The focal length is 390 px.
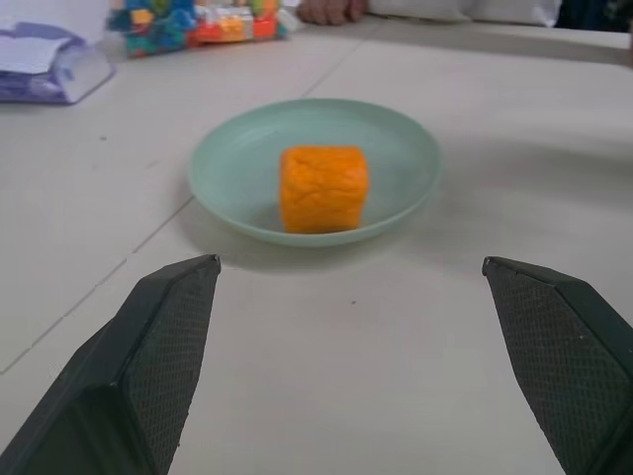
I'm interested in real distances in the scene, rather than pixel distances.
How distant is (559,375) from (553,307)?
13mm

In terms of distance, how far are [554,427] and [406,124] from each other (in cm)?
28.8

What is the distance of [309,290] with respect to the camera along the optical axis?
23.3 cm

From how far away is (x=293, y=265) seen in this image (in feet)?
0.815

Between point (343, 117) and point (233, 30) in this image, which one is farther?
point (233, 30)

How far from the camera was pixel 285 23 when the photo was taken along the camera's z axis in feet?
1.895

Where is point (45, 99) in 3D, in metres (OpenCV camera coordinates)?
(-0.316, -0.162, 0.444)

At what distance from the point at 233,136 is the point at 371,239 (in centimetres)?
16.6

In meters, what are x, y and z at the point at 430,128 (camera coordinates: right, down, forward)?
(0.106, -0.106, 0.372)

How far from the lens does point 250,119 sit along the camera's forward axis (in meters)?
0.355

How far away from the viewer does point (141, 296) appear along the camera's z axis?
0.072m

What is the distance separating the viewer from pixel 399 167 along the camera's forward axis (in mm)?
312

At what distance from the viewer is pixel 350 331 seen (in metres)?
0.212

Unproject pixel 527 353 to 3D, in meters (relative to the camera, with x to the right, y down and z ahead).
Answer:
(0.045, 0.025, 0.084)

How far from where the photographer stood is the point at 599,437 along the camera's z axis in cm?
6.2

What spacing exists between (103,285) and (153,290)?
0.662 ft

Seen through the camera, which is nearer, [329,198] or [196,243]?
[329,198]

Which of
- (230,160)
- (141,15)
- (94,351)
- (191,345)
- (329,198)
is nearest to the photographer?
(94,351)

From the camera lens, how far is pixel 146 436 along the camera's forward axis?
62 mm

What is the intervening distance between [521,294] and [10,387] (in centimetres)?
24.3

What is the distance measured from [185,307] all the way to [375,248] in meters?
0.187

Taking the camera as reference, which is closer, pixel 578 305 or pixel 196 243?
pixel 578 305

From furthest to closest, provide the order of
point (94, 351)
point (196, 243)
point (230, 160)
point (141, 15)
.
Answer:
point (141, 15) > point (230, 160) > point (196, 243) > point (94, 351)
